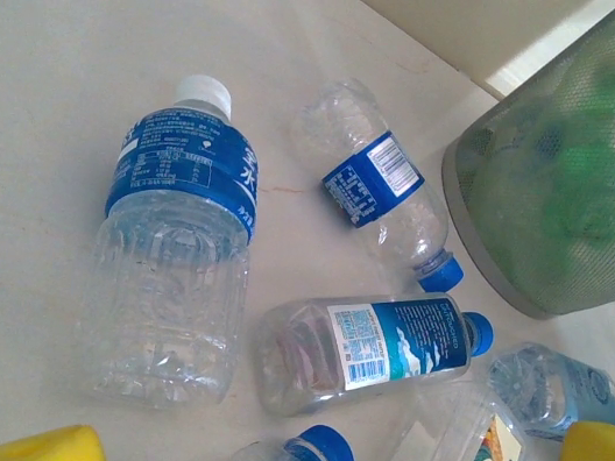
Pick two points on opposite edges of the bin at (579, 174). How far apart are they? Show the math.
True size ≈ 22.6 cm
Edge pixels: (568, 48), (568, 312)
Size in pixels = 312 - 48 = 264 px
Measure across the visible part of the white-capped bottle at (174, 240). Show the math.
True size ≈ 5.8 cm
Edge pixels: (99, 230), (248, 251)
Size in pixels = √((248 - 99)² + (251 - 230)²) = 150 px
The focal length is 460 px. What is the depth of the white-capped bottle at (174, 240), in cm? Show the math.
Distance from the camera = focal length · true size / size in pixels = 460 · 5.8 / 150 = 17.8 cm
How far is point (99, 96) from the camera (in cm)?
24.4
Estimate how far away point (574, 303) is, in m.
0.412
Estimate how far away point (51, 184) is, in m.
0.210
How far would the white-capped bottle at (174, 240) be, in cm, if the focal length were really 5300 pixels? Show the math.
Distance from the camera = focal length · true size / size in pixels = 5300 · 5.8 / 150 = 204.9 cm
